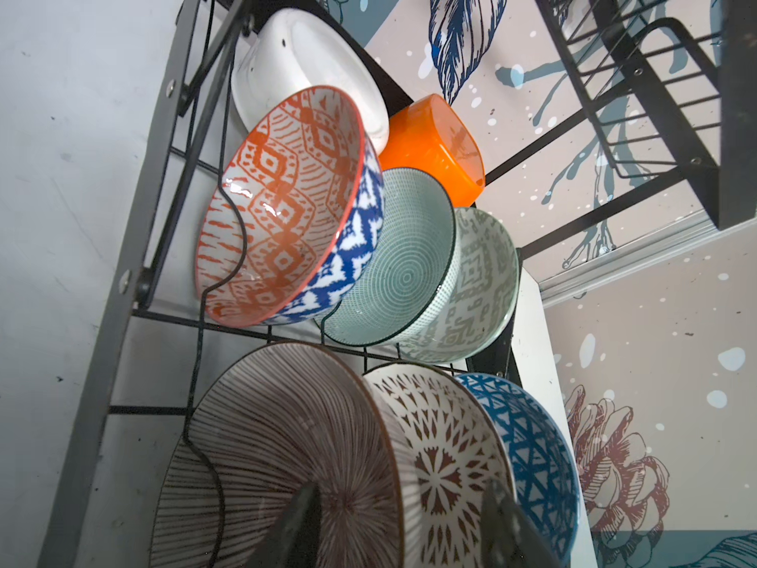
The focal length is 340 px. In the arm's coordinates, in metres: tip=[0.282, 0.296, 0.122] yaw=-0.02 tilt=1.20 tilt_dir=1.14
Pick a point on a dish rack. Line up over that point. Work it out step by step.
Dish rack: at (727, 187)
Where the gripper would land: (255, 507)
Offset right in the picture ≈ 0.111 m
Offset up in the picture ≈ 0.120 m
Picture right, in the arm's axes = (cos(yaw), sin(yaw)) = (cos(-0.02), sin(-0.02)) = (1.000, -0.020)
Picture up, in the arm's axes = (-sin(yaw), cos(yaw)) = (0.020, 1.000)
Move = offset right × picture right + offset up × picture up = 0.111 × (1.000, -0.020) + 0.120 × (0.020, 1.000) = (0.113, 0.118) m
Target = tip + move = (0.282, 0.296) + (0.113, 0.118) = (0.395, 0.414) m
Distance to move = √(0.113² + 0.118²) = 0.163 m
Lined up to begin with (within 0.02 m)? 0.163 ≥ 0.02, so no
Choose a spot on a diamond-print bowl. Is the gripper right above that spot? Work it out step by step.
Diamond-print bowl: at (545, 471)
Where the gripper would land: (255, 507)
Offset right in the picture ≈ 0.121 m
Offset up in the picture ≈ 0.016 m
Picture right, in the arm's axes = (cos(yaw), sin(yaw)) = (cos(-0.02), sin(-0.02)) = (1.000, -0.020)
Picture up, in the arm's axes = (-sin(yaw), cos(yaw)) = (0.020, 1.000)
Move = offset right × picture right + offset up × picture up = 0.121 × (1.000, -0.020) + 0.016 × (0.020, 1.000) = (0.121, 0.014) m
Target = tip + move = (0.282, 0.296) + (0.121, 0.014) = (0.403, 0.310) m
Distance to move = √(0.121² + 0.014²) = 0.122 m
Lined up (within 0.02 m)? 0.122 ≥ 0.02, so no
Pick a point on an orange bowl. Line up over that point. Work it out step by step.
Orange bowl: at (429, 140)
Where the gripper would land: (255, 507)
Offset right in the picture ≈ 0.055 m
Offset up in the picture ≈ 0.224 m
Picture right, in the arm's axes = (cos(yaw), sin(yaw)) = (cos(-0.02), sin(-0.02)) = (1.000, -0.020)
Picture up, in the arm's axes = (-sin(yaw), cos(yaw)) = (0.020, 1.000)
Move = offset right × picture right + offset up × picture up = 0.055 × (1.000, -0.020) + 0.224 × (0.020, 1.000) = (0.059, 0.223) m
Target = tip + move = (0.282, 0.296) + (0.059, 0.223) = (0.341, 0.519) m
Distance to move = √(0.059² + 0.223²) = 0.231 m
Lined up to begin with (within 0.02 m)? 0.231 ≥ 0.02, so no
